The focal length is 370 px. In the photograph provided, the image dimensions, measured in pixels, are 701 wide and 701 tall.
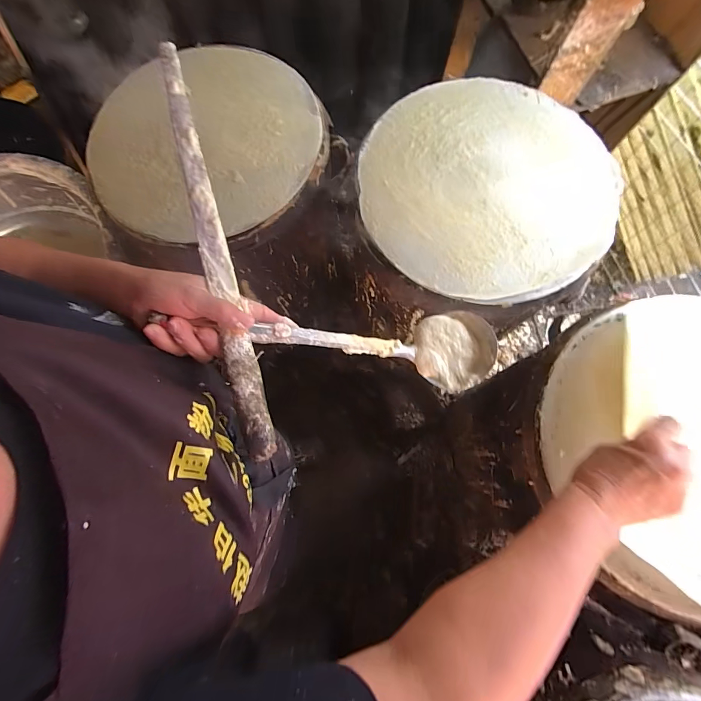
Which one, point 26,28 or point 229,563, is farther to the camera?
point 26,28

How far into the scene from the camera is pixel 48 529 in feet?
0.59

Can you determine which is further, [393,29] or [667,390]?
[393,29]

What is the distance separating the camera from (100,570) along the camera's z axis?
0.19 m

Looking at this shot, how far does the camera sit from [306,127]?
58.0cm

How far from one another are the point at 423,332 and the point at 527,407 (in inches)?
7.87

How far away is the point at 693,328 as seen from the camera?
482 mm

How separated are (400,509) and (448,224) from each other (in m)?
1.00

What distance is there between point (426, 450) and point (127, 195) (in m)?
1.13

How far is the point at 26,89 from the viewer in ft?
4.77

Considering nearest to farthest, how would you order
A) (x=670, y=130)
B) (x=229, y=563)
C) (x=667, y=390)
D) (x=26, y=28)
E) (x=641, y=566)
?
(x=229, y=563) < (x=641, y=566) < (x=667, y=390) < (x=26, y=28) < (x=670, y=130)

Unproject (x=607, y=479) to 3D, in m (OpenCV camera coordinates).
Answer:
(0.224, 0.113, 0.319)

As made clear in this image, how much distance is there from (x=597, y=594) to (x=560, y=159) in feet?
2.55

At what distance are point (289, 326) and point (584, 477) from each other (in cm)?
30.6

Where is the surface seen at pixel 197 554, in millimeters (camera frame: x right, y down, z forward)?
(-108, 144, 258)

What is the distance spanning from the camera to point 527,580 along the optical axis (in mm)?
269

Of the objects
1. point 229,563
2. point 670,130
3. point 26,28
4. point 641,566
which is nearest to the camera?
point 229,563

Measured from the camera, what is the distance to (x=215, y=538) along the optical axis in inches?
11.18

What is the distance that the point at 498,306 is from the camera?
0.50 metres

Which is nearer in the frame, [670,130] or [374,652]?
[374,652]

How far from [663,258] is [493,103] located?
99.6cm

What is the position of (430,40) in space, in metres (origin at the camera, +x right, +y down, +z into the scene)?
(0.231, -0.898, 1.063)

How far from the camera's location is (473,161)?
0.54 meters
